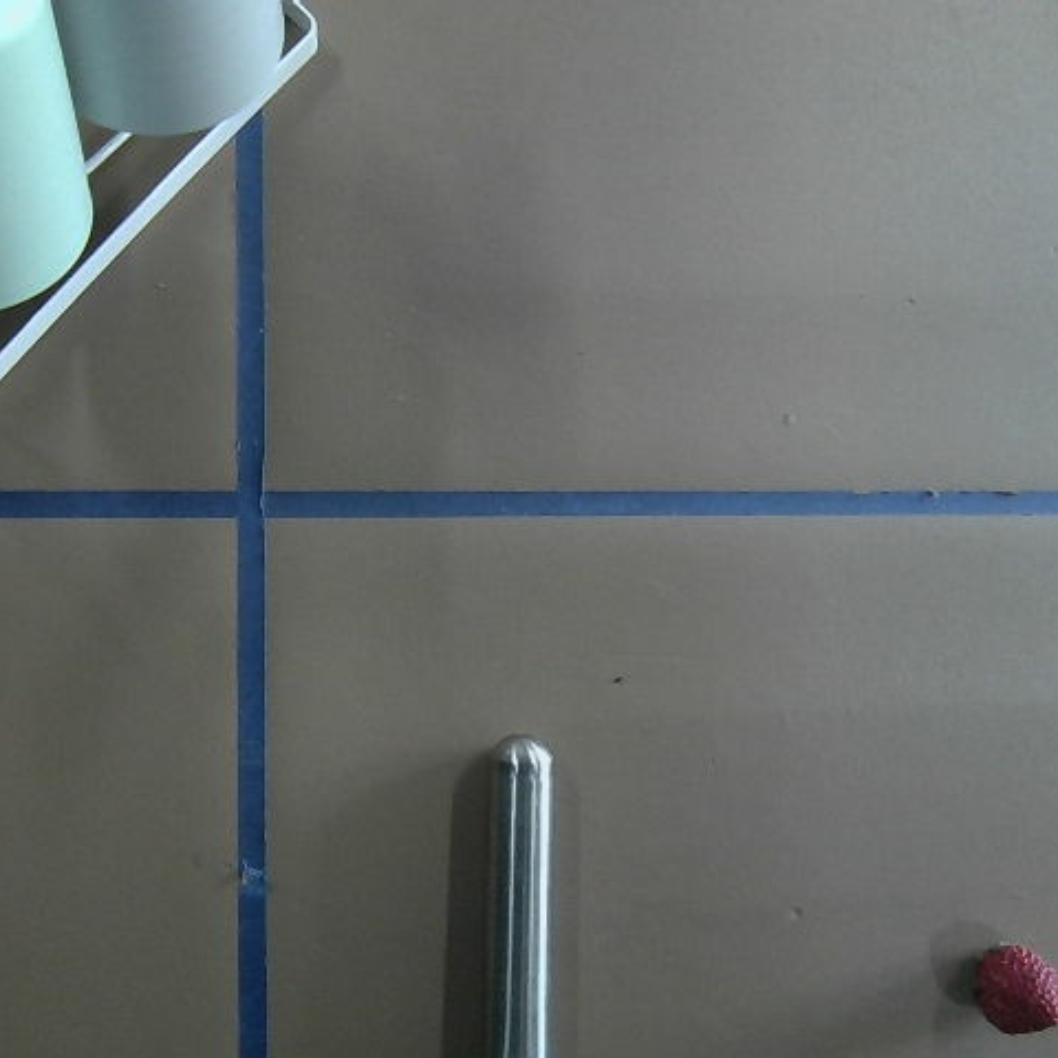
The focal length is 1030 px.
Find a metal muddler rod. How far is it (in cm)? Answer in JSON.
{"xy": [521, 825], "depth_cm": 36.7}
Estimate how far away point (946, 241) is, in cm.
41.2
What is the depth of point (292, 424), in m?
0.373
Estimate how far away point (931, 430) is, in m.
0.409
